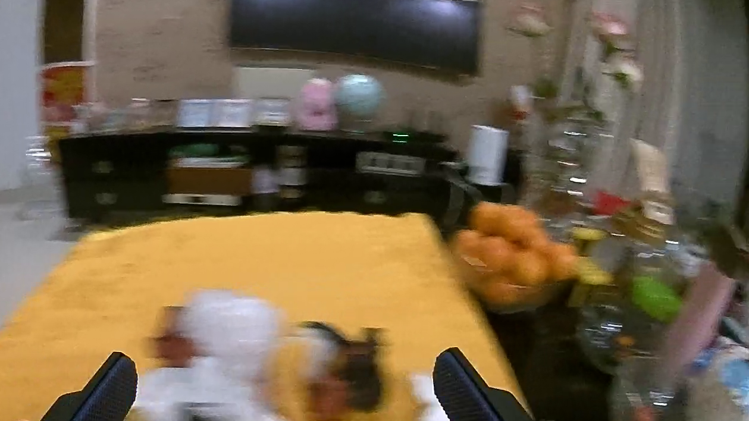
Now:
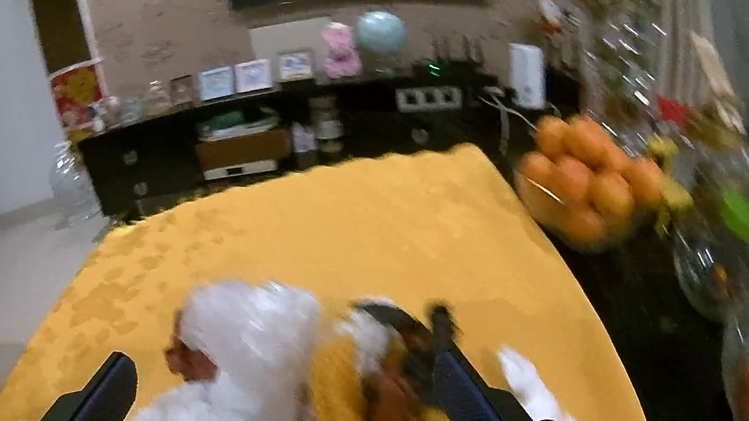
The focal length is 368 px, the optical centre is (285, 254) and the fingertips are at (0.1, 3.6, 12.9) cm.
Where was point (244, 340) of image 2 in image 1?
[228, 335]
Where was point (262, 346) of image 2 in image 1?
[241, 341]
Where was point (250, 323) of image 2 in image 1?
[231, 323]
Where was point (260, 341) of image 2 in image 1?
[240, 337]
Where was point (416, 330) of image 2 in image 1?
[357, 349]
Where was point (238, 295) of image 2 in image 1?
[225, 301]
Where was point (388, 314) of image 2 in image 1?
[335, 334]
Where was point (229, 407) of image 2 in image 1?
[206, 387]
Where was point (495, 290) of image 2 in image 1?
[423, 331]
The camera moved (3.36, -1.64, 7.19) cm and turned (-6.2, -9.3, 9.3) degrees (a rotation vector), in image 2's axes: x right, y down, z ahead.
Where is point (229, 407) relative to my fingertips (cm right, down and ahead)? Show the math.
Same point in image 1: (206, 387)
Lens distortion: small
Corrected for the turn = (206, 387) rotated by (6.2, 9.3, -9.3) degrees = (286, 347)
Disparity in y = 347 − 407 = -60 px
Pixels from centre = 347 − 254 = 93 px
Depth = (focal length × move down − pixels from centre × move ahead) ÷ disparity = (368 × (-1.64) − 93 × 7.19) ÷ (-60) = (-603.52 − 668.67) ÷ (-60) = -1272.19 ÷ (-60) = 21.2 cm
Right of the camera ≈ -3.4 cm
Down from the camera ≈ 9.5 cm
From the fingertips = (right, down, depth) − fingertips = (-3.4, 9.5, 21.2) − (0.1, 3.6, 12.9) = (-3.5, 5.9, 8.3) cm
If I closed now, would that point be between the fingertips? no
